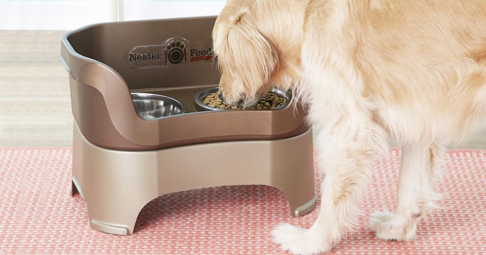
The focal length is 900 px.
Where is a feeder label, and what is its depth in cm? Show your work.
Location: (169, 54)
Endpoints: (125, 58), (211, 49)
Apparent span = sqrt((211 - 125)^2 + (58 - 49)^2) = 86 px
True span ≈ 20.0 cm
Distance = focal length * true span / apparent span = 900 * 20.0 / 86 = 209.3 cm
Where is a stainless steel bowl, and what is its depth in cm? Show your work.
Location: (214, 90)
Endpoints: (194, 99), (291, 96)
Apparent span = sqrt((291 - 194)^2 + (99 - 96)^2) = 97 px
True span ≈ 21.5 cm
Distance = focal length * true span / apparent span = 900 * 21.5 / 97 = 199.5 cm
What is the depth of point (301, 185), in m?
1.872
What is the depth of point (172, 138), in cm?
176.2
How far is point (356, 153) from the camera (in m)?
1.659
